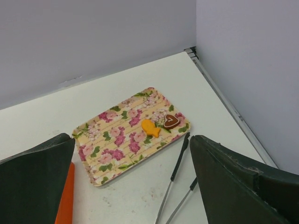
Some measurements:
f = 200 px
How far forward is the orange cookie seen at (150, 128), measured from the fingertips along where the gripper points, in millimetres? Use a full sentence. Projected onto the approach axis, the distance from the fingertips to the orange cookie seen at (150, 128) comes to 240 millimeters.
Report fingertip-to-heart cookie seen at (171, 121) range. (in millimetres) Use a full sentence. Measured from the fingertips, the heart cookie seen at (171, 121) is 423 millimeters away.
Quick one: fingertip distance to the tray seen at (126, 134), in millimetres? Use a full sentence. The separation between the fingertips and the tray seen at (126, 134) measures 426 millimeters.
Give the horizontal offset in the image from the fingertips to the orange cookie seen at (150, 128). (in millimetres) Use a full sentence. The left-right offset of the orange cookie seen at (150, 128) with respect to the end effector is 46 millimeters to the right.
